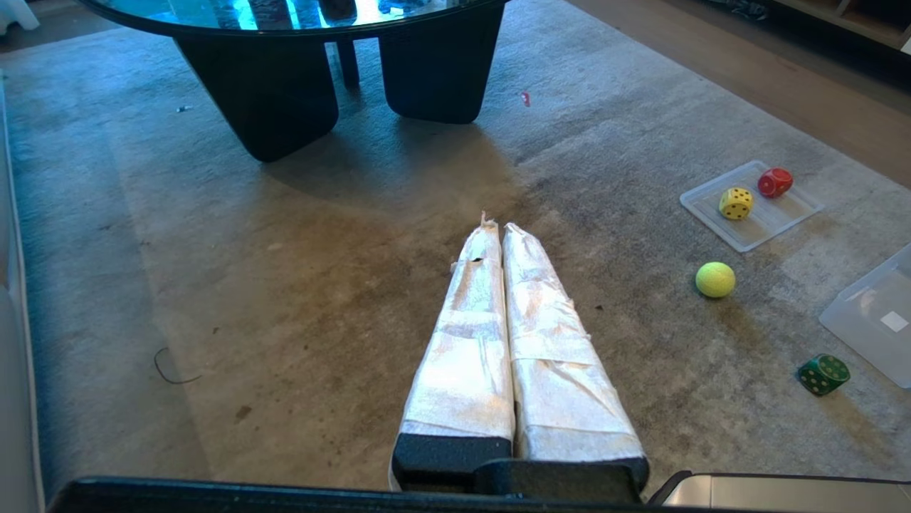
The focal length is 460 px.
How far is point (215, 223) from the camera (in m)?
0.98
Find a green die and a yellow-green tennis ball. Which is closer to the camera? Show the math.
Green die: pixel (823, 372), depth: about 72.7 cm
Yellow-green tennis ball: pixel (716, 280), depth: about 83.2 cm
Depths: 72.7 < 83.2
Closer: green die
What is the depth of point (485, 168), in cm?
108.7
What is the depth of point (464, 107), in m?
1.15
